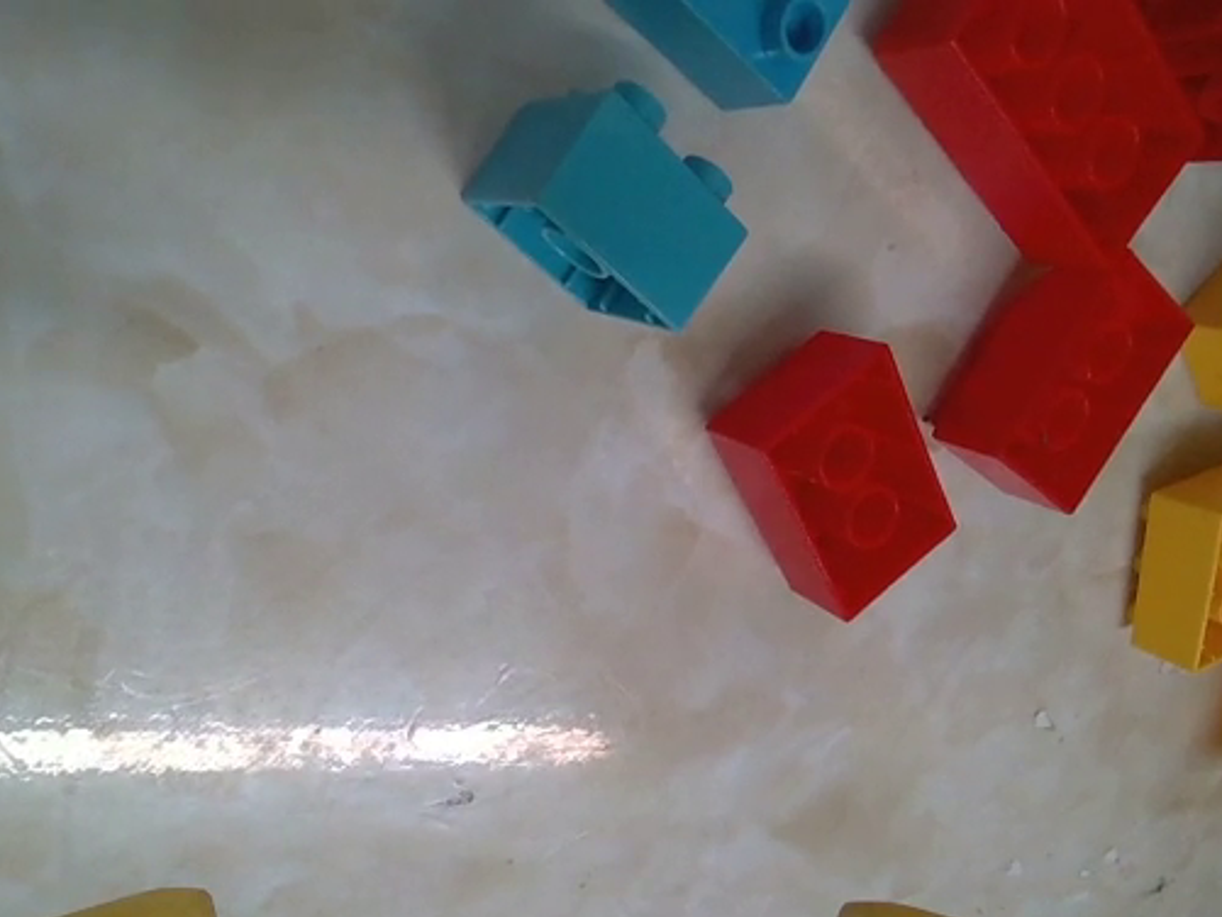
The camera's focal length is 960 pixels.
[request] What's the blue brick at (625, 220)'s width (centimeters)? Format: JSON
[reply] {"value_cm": 4.2}
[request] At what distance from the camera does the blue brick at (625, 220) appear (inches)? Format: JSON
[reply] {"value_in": 5.5}
